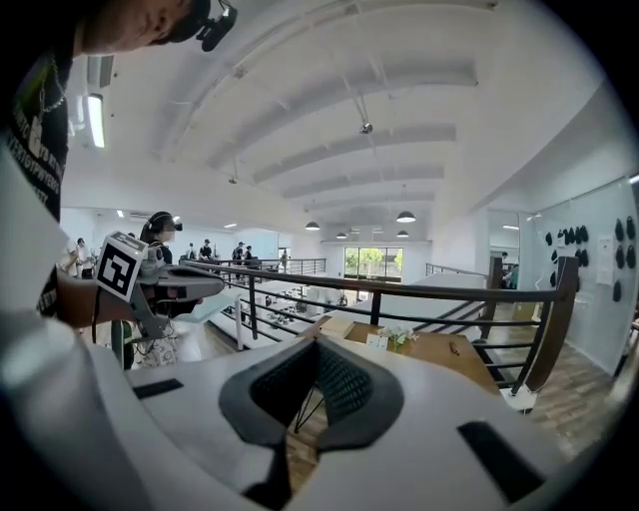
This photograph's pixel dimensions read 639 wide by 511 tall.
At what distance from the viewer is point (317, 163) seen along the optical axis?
3.556 m

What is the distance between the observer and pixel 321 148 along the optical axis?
10.214 ft

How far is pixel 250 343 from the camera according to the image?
1617 mm

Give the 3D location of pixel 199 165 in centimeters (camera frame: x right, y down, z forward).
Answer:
(-319.0, -252.0, 297.3)

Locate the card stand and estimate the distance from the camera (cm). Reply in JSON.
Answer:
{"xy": [376, 341], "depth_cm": 58.0}

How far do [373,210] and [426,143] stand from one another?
11.759ft

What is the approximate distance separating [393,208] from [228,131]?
5.812 metres

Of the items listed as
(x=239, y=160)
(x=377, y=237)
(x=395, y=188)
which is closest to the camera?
(x=239, y=160)

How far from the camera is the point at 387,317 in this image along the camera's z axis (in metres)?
0.982

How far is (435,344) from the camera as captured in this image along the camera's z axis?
642mm

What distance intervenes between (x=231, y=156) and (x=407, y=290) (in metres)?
4.165

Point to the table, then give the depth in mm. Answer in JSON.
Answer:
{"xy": [444, 352], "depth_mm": 559}

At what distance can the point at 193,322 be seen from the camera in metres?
0.842

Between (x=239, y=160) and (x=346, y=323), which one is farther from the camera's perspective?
(x=239, y=160)

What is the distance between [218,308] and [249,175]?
14.908 ft

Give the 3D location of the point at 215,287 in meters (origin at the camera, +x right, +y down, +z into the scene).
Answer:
(-0.166, 0.044, 0.210)

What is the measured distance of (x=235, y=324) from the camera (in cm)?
202.2

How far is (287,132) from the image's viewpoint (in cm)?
251.8
